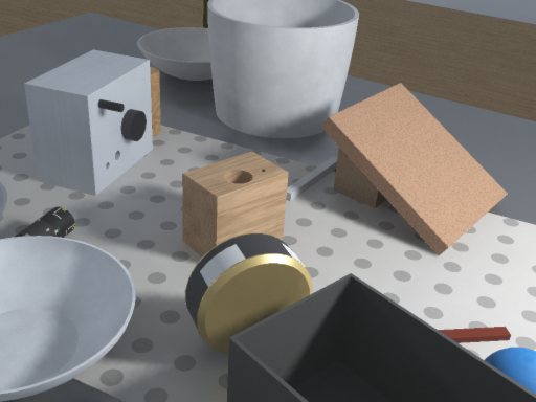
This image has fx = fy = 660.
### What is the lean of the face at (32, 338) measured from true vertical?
90°

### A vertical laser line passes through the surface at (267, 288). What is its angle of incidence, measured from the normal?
90°

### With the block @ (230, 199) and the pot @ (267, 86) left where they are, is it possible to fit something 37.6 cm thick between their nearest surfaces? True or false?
false

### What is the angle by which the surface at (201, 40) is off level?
52°

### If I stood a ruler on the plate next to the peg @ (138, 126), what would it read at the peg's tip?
1.1 cm

